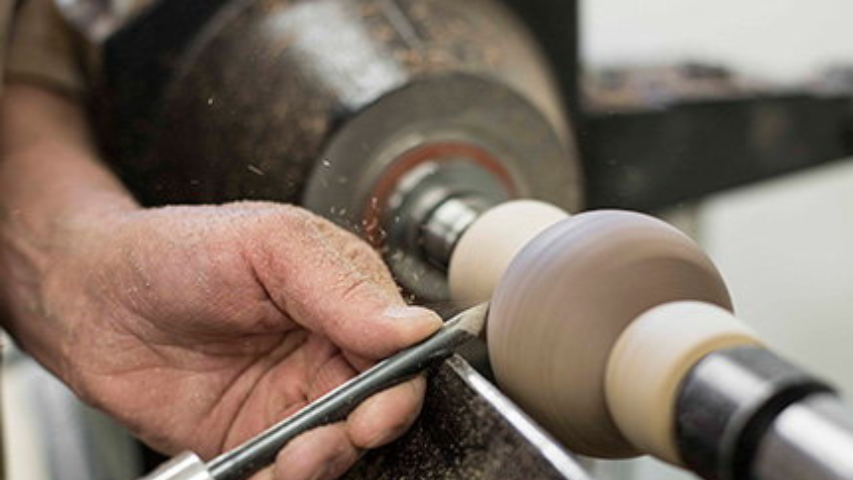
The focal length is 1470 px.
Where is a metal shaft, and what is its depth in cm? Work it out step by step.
Location: (346, 397)
Edges: (213, 477), (487, 312)
Size in the image = sqrt((487 - 213)**2 + (477 - 312)**2) = 320 px
True size ~ 12.5 cm
Distance from the camera = focal length * true size / size in the image = 1470 * 12.5 / 320 = 57.4 cm
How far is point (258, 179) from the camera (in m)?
0.724
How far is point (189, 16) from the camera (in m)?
0.761
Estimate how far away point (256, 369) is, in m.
0.680
